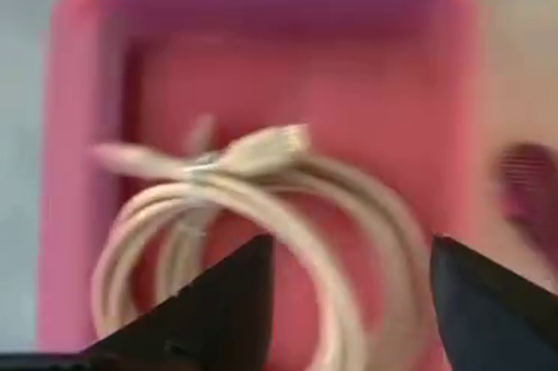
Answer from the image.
Q1. You're trying to reach the shallow pink plastic bin at pixel (81, 164). Move left or right?
A1. Left.

Q2. 200mm forward along the gripper axis — would that still leave it short of the shallow pink plastic bin at pixel (81, 164)?
A2. No.

